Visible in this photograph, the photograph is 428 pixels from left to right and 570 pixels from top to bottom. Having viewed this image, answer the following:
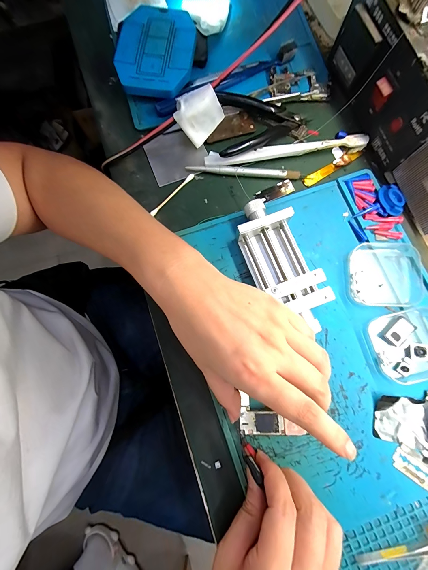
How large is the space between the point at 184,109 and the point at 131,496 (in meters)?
0.573

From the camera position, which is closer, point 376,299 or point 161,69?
point 376,299

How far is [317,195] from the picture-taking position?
0.876ft

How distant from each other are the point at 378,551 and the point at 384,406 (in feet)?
0.377

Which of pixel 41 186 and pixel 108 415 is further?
pixel 108 415

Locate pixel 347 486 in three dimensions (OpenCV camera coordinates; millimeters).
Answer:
(118, 179, 212)

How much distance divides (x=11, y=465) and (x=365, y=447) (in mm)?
318

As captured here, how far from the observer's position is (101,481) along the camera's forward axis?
1.323ft

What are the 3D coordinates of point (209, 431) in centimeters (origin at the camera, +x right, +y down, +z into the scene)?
(-0.4, 13.6, 22.2)

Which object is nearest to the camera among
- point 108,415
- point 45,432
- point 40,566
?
point 45,432

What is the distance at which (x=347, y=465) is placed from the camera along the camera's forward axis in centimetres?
21.5

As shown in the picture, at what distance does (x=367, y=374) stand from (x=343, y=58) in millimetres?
329

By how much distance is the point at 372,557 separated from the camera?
0.197m

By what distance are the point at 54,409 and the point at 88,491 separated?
0.808ft

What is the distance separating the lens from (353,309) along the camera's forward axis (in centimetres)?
24.3

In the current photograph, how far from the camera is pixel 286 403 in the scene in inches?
6.14

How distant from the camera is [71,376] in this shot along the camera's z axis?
0.300 meters

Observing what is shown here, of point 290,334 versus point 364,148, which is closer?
point 290,334

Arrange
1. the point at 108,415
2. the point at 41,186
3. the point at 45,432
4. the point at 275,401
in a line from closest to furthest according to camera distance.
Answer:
the point at 275,401 < the point at 41,186 < the point at 45,432 < the point at 108,415

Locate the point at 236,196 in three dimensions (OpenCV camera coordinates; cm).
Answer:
(2.5, -10.0, 27.2)

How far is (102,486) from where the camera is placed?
40.6cm

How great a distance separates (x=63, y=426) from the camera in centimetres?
28.0

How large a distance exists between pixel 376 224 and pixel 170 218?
222 millimetres
